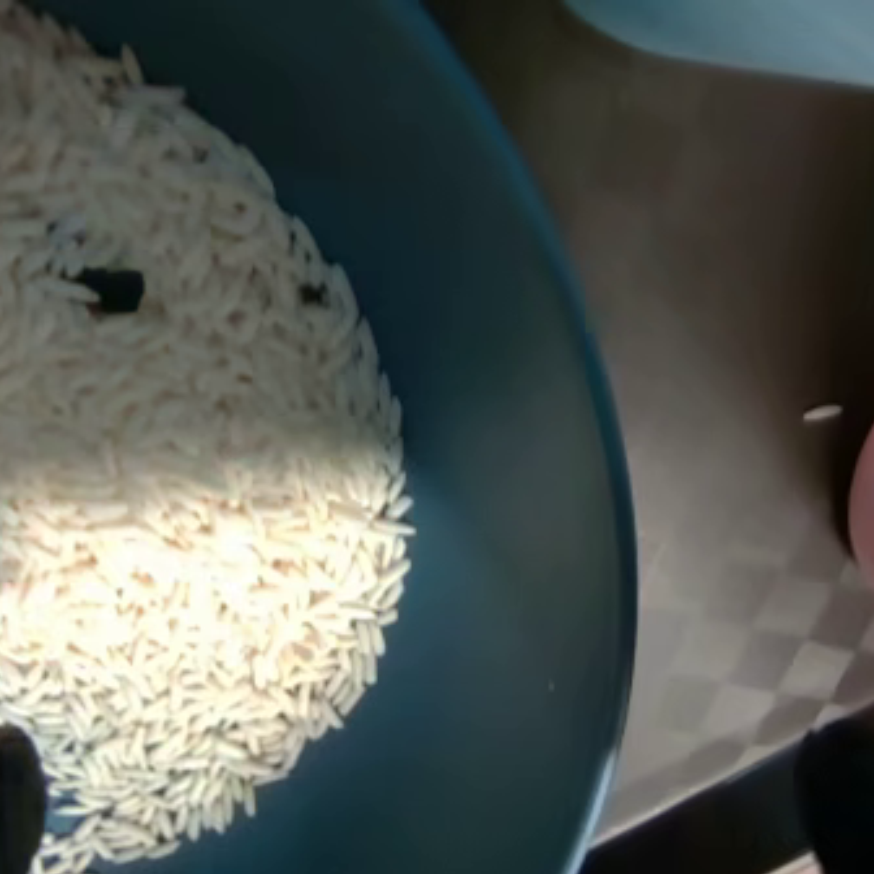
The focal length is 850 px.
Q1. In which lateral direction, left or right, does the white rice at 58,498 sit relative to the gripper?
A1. left

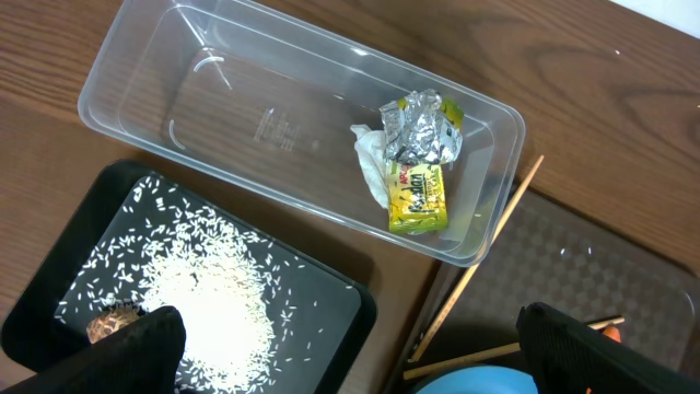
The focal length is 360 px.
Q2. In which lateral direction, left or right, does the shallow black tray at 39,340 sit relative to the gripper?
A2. left

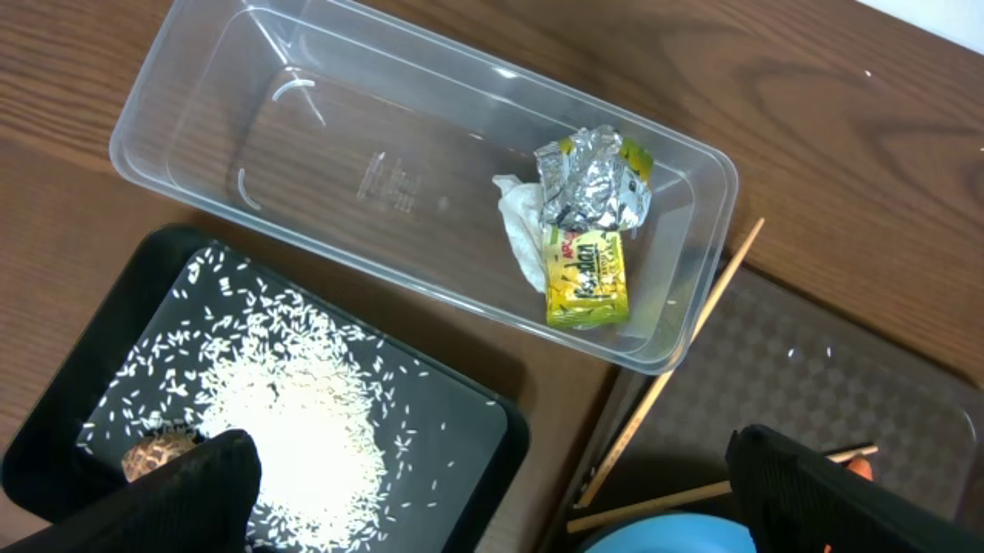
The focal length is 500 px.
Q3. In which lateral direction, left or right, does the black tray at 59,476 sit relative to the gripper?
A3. left

